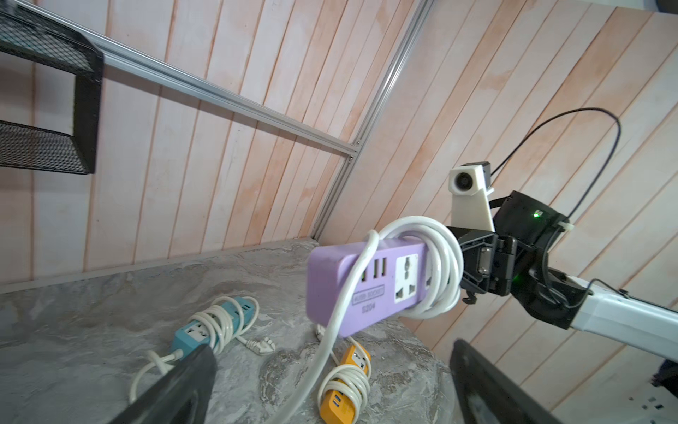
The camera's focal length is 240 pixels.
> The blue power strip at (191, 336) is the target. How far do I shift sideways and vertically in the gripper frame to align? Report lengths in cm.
The sideways and vertical offset from the gripper's axis to the blue power strip at (191, 336) is 22.4 cm to the left and 24.0 cm down.
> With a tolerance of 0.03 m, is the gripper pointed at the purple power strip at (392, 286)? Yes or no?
no
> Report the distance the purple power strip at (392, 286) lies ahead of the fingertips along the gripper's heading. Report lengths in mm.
Around 67 mm to go.
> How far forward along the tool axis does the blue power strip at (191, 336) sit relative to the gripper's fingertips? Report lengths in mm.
Approx. 194 mm.
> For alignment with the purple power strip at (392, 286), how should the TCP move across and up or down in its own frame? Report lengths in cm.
It's 4.2 cm to the right and 2.9 cm down in the gripper's frame.
